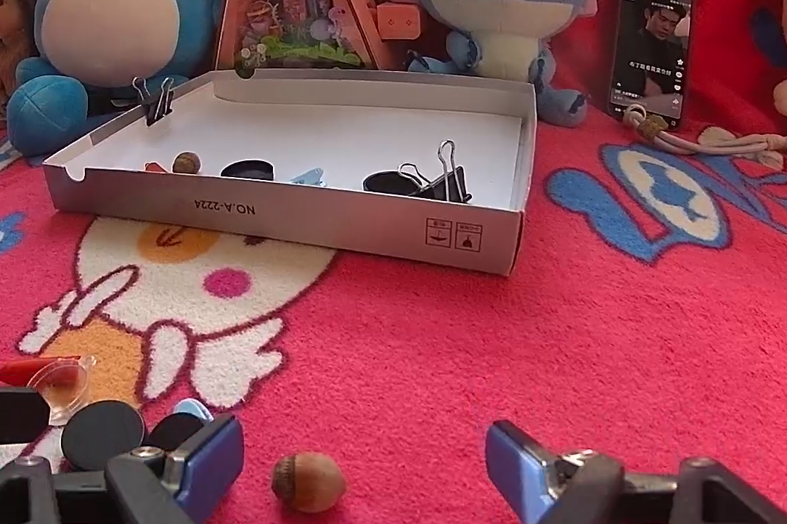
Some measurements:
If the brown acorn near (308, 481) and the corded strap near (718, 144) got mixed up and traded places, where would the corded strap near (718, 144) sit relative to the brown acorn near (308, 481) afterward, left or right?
Left
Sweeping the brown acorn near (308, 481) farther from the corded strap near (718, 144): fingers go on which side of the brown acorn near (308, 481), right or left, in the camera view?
Right
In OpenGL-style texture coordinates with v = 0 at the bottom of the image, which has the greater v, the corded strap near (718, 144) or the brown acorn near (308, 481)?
The corded strap
